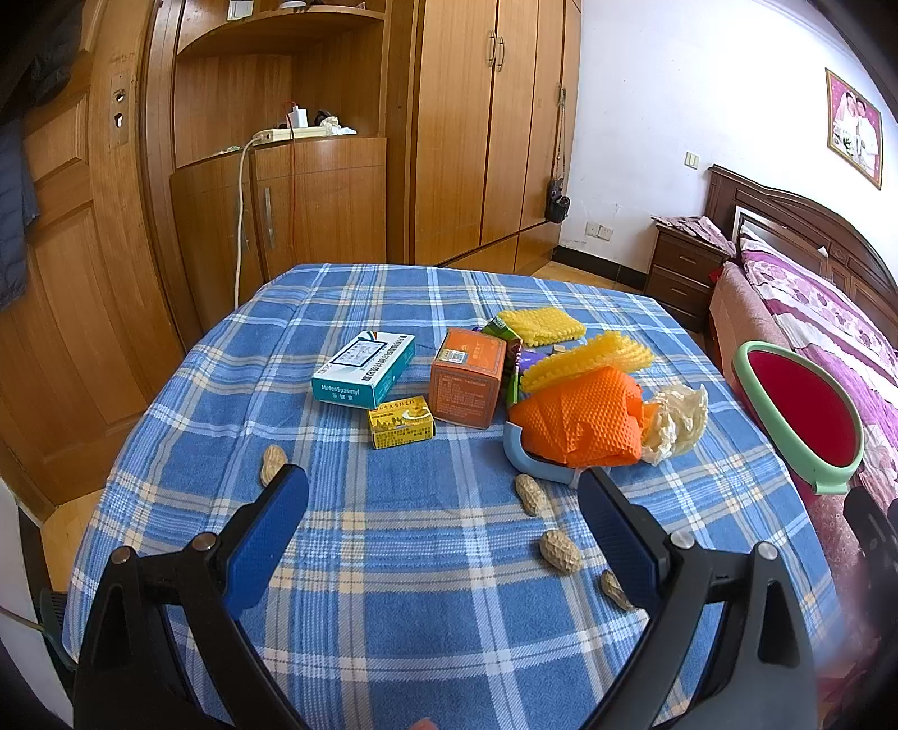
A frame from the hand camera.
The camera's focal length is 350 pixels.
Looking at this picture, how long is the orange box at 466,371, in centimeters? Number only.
6.4
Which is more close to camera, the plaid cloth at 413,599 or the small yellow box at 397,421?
plaid cloth
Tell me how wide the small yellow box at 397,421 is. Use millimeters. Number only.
40
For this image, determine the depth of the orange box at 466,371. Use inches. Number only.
8.4
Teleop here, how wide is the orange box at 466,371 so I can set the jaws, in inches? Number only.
1.7
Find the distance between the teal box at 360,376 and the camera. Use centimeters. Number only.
22.5
